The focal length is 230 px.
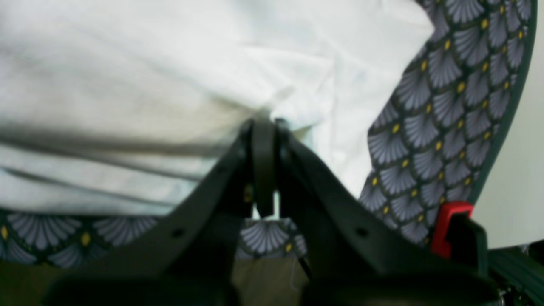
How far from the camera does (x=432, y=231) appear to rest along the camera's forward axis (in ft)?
0.661

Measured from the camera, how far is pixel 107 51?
0.091 metres

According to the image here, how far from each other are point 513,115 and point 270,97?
0.691 feet

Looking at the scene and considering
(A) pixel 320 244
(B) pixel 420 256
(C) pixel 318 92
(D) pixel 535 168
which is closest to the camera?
(B) pixel 420 256

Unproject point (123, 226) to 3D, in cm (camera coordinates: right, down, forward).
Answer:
(-8.0, 3.9, 12.5)

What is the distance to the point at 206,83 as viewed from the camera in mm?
105

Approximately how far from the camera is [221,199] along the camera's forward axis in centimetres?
7.1

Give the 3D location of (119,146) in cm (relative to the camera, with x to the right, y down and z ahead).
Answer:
(-7.2, -0.3, 11.0)

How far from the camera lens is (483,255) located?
18.2 centimetres

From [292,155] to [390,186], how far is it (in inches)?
4.54

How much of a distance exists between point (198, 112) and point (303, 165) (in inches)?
2.26

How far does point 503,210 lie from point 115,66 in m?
0.334

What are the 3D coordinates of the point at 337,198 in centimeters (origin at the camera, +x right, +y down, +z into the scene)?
(1.9, 1.4, 7.0)

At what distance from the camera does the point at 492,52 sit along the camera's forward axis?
158 millimetres

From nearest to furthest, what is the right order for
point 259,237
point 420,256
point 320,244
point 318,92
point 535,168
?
1. point 420,256
2. point 320,244
3. point 318,92
4. point 259,237
5. point 535,168

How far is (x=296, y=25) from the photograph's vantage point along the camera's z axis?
10.7 cm

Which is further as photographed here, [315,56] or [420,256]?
[315,56]

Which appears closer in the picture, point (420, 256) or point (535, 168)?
point (420, 256)

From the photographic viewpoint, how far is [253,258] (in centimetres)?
15.5

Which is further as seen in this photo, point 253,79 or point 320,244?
point 253,79

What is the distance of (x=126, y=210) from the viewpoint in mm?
122

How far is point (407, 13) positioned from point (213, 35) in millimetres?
102

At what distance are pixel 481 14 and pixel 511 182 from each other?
165 mm
